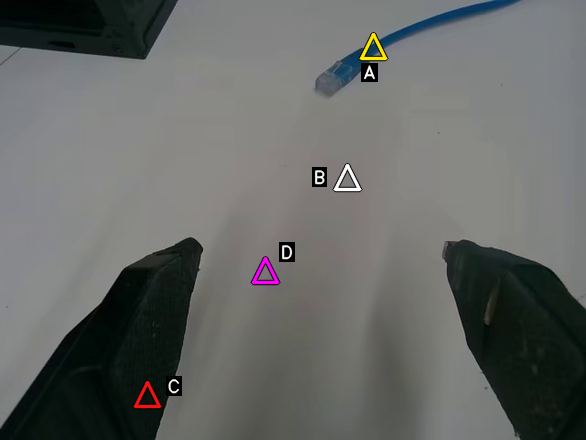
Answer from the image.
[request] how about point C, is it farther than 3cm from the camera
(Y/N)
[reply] Y
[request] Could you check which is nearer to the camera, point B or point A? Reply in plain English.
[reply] It's point B.
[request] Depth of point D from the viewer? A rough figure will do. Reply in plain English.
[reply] Its depth is about 16cm.
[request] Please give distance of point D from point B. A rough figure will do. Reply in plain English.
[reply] Around 6cm.
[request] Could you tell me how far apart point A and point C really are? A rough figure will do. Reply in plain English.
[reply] roughly 22cm
